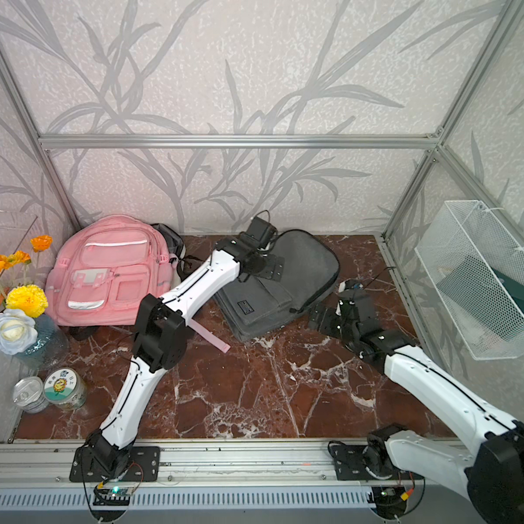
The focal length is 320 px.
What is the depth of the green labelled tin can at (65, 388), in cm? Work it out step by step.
Physical size ≈ 10.0 cm
Opposite edges: (65, 367), (65, 409)
Size in pixels = 409 - 367 = 42 px
Depth = focal length · physical size / size in pixels = 320 · 10.0 / 42 = 76.2 cm
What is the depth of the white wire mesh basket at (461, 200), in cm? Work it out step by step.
Physical size ≈ 9.4 cm
Opposite edges: (442, 201), (480, 200)
Size in pixels = √((480 - 442)² + (201 - 200)²) = 38 px
Depth = focal length · physical size / size in pixels = 320 · 9.4 / 38 = 79.2 cm
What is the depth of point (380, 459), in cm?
65.7
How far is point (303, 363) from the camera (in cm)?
91.2
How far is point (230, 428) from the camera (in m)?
0.80
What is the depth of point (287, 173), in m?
1.08
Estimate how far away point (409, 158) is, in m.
1.03
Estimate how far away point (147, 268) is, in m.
1.03
